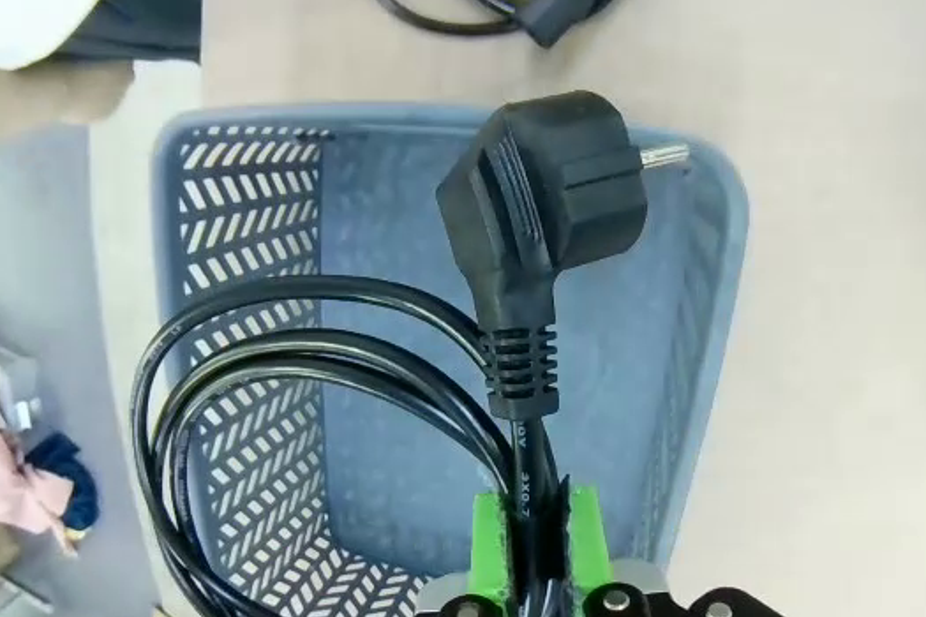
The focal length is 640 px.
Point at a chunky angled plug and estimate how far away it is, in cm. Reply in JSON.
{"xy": [540, 200], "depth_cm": 11.9}
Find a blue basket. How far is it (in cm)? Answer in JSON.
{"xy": [332, 499], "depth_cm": 43.2}
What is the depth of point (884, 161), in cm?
24.3
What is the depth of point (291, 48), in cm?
32.1
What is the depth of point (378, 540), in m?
0.433
